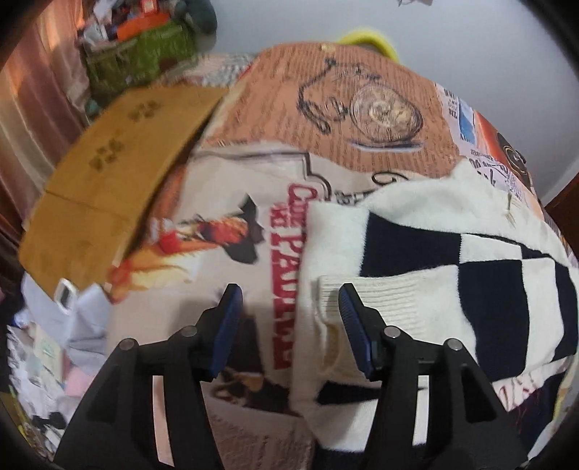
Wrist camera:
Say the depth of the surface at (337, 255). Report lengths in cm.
~15.9 cm
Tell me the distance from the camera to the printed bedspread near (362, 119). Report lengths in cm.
~32.1 cm
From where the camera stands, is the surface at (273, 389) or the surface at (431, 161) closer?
the surface at (273, 389)
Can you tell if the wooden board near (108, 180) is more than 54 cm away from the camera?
no
